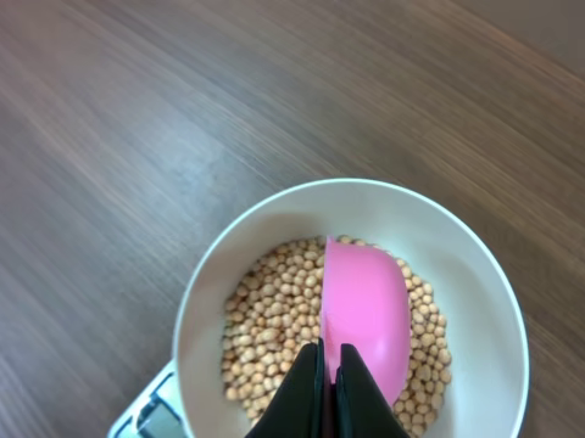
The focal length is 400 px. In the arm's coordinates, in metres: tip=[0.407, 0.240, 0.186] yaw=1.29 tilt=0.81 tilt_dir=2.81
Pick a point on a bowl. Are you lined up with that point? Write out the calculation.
Bowl: pixel (373, 211)
Where the gripper would land if lowered vertically: (315, 372)
Offset right in the picture: about 0.031 m
Offset up in the picture: about 0.088 m
Picture right, in the arm's axes = (cos(yaw), sin(yaw)) = (cos(1.29), sin(1.29)) = (0.277, 0.961)
Picture up, in the arm's axes = (-sin(yaw), cos(yaw)) = (-0.961, 0.277)
Move = offset right * picture right + offset up * picture up = 0.031 * (0.277, 0.961) + 0.088 * (-0.961, 0.277) = (-0.076, 0.054) m
New position = tip + move = (0.407, 0.240) + (-0.076, 0.054) = (0.331, 0.294) m
Distance to move = sqrt((-0.076)^2 + 0.054^2) = 0.093 m
Lined up (within 0.02 m)? 0.093 >= 0.02, so no
